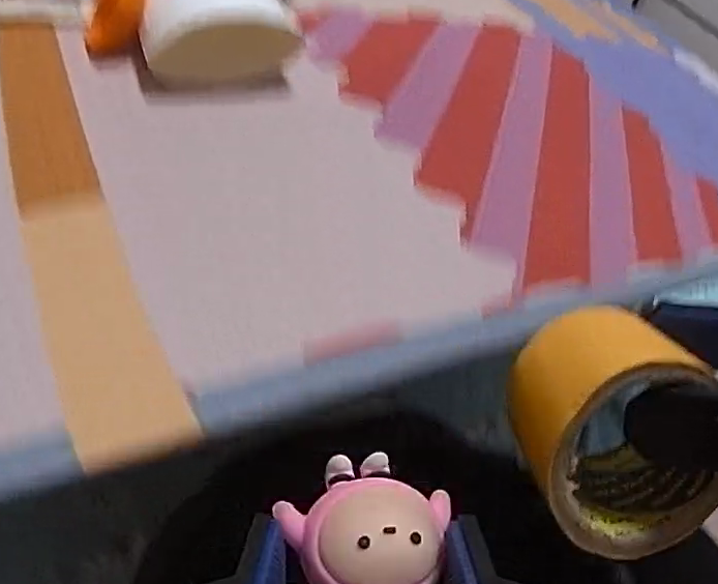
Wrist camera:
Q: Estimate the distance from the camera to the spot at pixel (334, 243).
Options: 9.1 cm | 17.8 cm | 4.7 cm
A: 17.8 cm
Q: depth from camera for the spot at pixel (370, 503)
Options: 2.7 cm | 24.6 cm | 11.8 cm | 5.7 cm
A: 11.8 cm
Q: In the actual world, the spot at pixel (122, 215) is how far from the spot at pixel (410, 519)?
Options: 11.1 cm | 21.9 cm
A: 11.1 cm
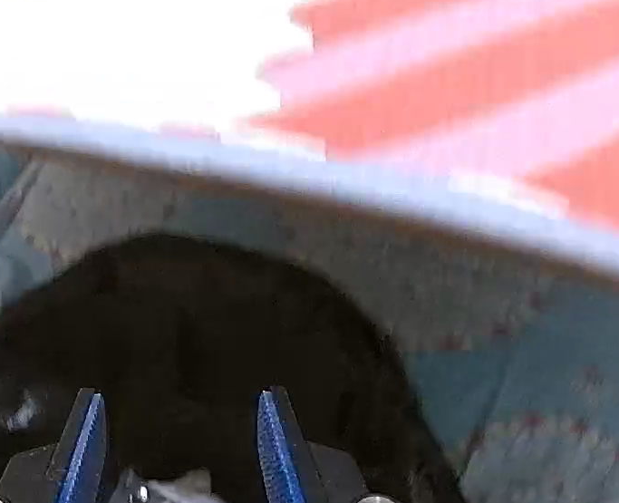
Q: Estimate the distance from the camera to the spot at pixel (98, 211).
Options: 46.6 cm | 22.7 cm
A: 46.6 cm
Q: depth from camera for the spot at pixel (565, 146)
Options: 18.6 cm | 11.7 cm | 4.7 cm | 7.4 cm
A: 11.7 cm
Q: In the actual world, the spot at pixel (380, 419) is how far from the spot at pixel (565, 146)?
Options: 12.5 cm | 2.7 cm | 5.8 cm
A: 12.5 cm
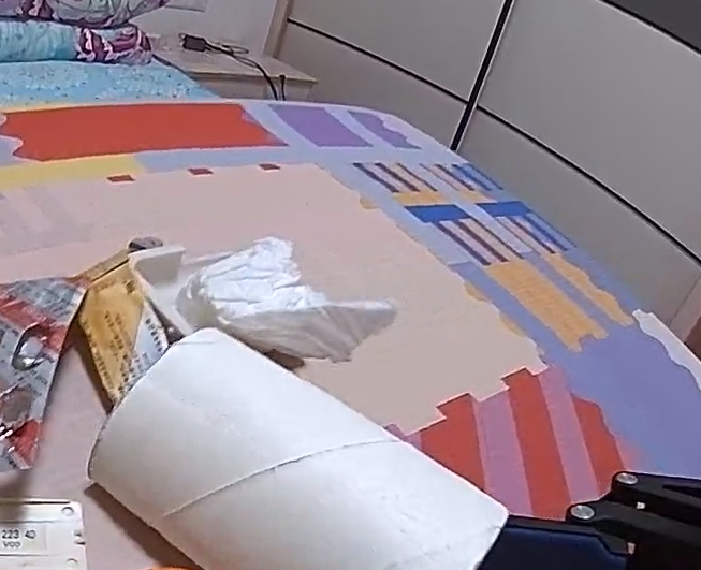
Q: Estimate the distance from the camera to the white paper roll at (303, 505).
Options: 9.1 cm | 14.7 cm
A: 14.7 cm
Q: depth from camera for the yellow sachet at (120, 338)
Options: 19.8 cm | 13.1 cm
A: 19.8 cm
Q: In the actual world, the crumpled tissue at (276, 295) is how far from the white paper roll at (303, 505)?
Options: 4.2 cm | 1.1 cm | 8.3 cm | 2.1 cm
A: 8.3 cm
